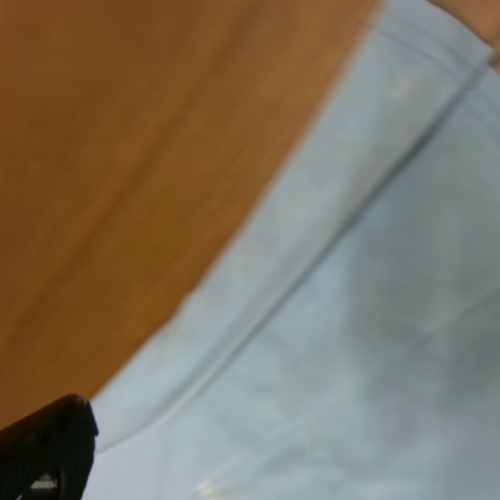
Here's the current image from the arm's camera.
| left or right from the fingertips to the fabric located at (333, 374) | right |
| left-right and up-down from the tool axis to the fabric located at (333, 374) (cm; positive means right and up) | 2, -7 |
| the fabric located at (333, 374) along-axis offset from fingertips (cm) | 10 |
